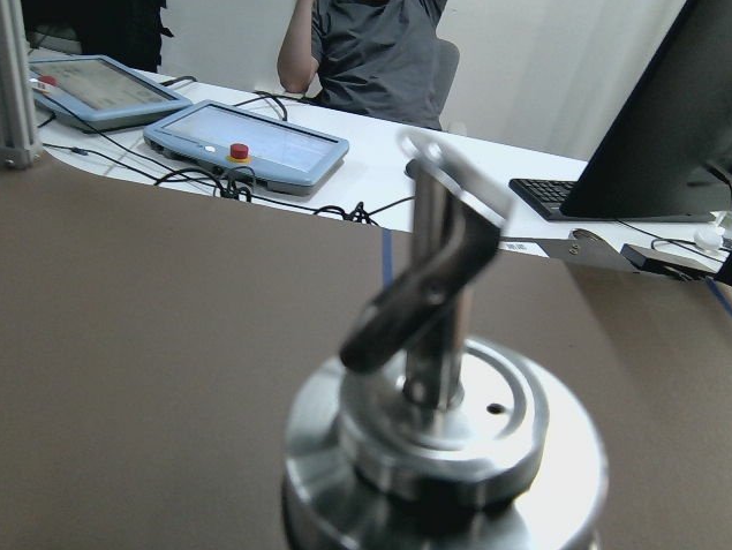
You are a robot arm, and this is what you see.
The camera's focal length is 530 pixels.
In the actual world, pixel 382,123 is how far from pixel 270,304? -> Roughly 0.843 m
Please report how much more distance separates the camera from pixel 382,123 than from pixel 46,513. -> Roughly 0.925 m
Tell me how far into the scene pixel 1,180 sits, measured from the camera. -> Roughly 0.514 m
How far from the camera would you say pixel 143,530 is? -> Roughly 0.282 m
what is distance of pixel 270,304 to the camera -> Roughly 0.455 m
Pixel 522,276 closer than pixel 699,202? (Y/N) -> Y
